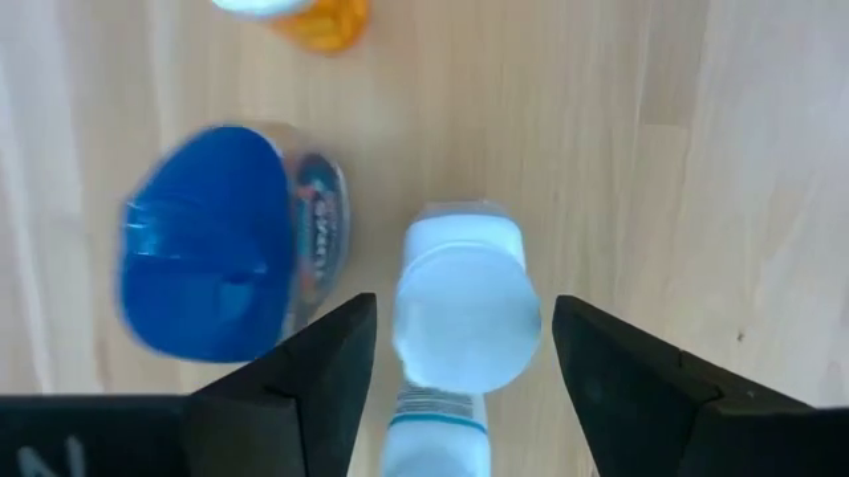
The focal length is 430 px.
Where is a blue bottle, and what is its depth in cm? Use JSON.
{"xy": [212, 277], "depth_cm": 10.5}
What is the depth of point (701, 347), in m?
0.24
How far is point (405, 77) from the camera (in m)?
0.18
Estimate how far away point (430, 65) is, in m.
0.18
